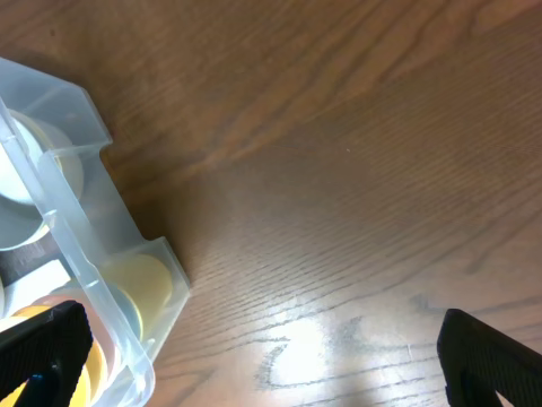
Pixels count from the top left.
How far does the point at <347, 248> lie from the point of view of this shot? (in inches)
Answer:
The depth is 13.0 in.
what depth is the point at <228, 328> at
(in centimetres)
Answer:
It's about 36.3 cm away.
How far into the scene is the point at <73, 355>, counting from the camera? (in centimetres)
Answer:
It's roughly 9.0 cm from the lens.
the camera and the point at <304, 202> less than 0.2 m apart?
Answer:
No.
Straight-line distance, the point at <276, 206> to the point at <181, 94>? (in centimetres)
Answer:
I get 13.2 cm.
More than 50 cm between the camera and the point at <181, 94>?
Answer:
No.
